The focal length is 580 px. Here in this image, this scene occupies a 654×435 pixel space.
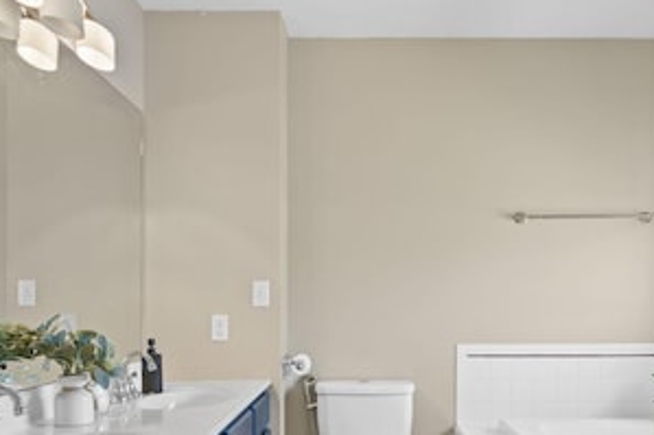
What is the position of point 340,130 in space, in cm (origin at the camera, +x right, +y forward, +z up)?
(7, 286, 40)

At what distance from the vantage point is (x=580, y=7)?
2.59 metres

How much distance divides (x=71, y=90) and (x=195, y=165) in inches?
25.6

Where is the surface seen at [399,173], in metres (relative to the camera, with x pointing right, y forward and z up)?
(0.36, 2.83, 0.19)

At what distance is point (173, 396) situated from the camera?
2.12 m

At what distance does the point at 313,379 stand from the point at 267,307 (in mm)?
462

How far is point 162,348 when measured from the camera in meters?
2.52

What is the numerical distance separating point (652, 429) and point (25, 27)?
280 cm

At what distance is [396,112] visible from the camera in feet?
9.38

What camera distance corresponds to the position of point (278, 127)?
8.71 feet

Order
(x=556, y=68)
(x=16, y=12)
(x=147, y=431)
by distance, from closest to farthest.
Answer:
(x=147, y=431) → (x=16, y=12) → (x=556, y=68)

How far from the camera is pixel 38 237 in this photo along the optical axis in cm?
183

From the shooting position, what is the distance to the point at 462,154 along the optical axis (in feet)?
9.28

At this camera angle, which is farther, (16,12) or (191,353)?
(191,353)

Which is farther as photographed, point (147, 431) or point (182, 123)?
point (182, 123)

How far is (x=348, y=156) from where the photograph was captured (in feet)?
9.34

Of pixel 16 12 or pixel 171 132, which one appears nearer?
pixel 16 12

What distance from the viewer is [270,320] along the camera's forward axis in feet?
8.26

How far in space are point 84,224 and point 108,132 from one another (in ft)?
1.34

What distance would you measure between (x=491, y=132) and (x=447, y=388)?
1260 mm

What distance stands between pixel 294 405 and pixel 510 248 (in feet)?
4.25

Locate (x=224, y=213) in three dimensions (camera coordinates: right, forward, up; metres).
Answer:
(-0.44, 2.60, 0.00)

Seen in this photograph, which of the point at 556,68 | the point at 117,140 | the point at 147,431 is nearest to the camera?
the point at 147,431
